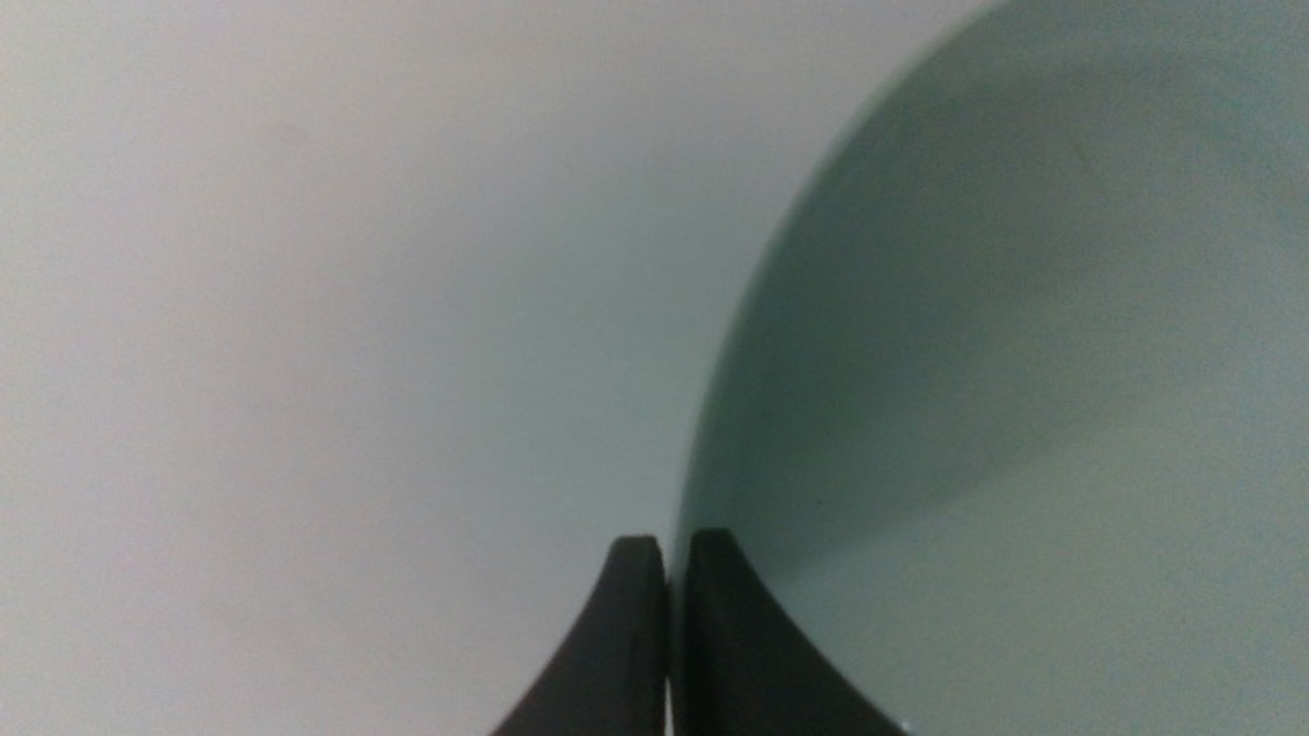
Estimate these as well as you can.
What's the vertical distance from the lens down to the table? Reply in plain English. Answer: It's 11.1 inches up.
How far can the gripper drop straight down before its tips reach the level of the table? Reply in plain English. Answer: I'd estimate 6.3 inches.
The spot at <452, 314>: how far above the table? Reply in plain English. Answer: Its height is 0.0 inches.
